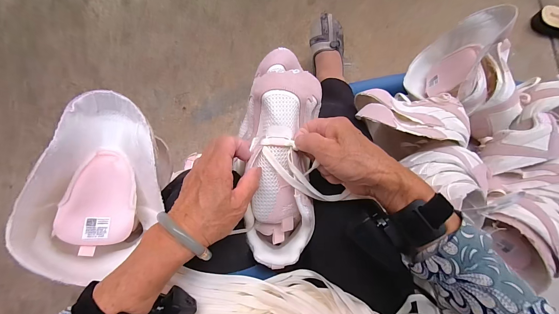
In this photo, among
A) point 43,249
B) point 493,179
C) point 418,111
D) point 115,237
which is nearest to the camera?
point 43,249

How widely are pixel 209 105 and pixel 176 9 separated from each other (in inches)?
12.84

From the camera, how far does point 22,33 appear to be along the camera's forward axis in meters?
0.804

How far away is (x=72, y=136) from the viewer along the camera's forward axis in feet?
1.004

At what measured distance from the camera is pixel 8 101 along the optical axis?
29.40 inches

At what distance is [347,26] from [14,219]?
0.843 m

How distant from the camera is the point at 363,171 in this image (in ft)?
0.820

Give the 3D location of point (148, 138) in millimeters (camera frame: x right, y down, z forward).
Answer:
(-163, -23, 327)

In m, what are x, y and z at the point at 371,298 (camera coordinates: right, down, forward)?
(0.110, 0.170, 0.315)

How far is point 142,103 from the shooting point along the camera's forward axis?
748 mm

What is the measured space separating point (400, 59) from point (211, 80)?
56.1cm

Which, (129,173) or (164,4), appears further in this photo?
(164,4)

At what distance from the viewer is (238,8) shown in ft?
2.607

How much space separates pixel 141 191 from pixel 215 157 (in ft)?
0.513

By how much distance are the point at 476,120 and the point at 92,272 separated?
0.684m

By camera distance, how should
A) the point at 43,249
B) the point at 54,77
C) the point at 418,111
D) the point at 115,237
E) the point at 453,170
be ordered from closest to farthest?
1. the point at 43,249
2. the point at 115,237
3. the point at 453,170
4. the point at 418,111
5. the point at 54,77

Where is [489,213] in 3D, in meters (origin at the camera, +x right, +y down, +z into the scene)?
(0.335, 0.089, 0.417)

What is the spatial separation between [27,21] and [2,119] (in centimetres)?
31.6

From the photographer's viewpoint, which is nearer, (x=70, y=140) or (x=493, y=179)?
(x=70, y=140)

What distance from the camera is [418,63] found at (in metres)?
0.595

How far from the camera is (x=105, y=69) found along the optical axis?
2.505 ft

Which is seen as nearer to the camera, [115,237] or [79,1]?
[115,237]

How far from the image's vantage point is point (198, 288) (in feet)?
0.960
